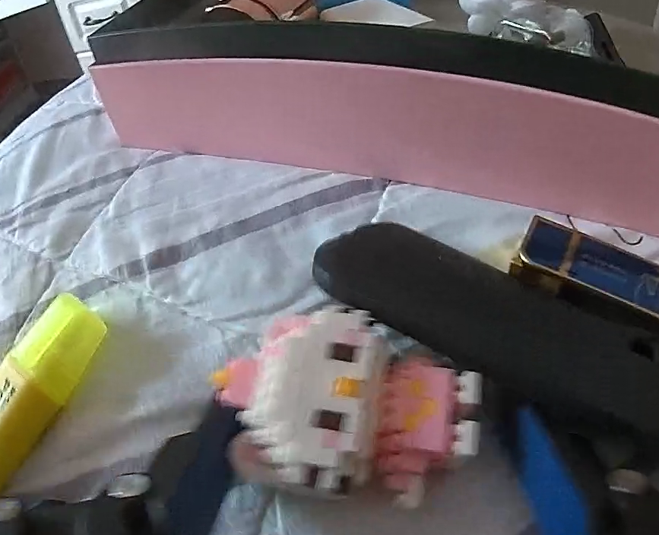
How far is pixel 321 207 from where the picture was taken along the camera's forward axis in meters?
0.157

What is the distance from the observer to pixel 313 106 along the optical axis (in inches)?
5.92

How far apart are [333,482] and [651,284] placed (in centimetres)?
10.0

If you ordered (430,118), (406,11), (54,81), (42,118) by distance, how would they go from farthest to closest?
(54,81), (42,118), (406,11), (430,118)

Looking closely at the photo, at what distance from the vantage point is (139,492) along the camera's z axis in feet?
0.242

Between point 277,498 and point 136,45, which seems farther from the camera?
point 136,45

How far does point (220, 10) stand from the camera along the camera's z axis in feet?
0.590

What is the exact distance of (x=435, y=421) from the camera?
0.095m

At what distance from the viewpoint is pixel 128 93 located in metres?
0.174

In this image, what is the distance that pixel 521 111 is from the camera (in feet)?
0.405

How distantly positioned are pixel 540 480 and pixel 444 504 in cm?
2.3

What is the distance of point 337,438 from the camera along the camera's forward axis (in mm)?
90

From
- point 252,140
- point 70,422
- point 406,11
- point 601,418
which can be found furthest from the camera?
point 406,11

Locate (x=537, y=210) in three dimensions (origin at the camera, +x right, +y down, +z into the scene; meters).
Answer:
(0.070, -0.020, 0.147)

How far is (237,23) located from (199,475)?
0.132 meters

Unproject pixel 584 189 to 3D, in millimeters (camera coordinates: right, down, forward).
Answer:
(82, -26, 134)

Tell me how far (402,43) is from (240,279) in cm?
8.5

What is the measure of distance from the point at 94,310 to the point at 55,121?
0.491 ft

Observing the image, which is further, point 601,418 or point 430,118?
point 430,118

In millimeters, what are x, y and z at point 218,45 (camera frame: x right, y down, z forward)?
(-39, -75, 145)

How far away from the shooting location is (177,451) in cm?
8.4
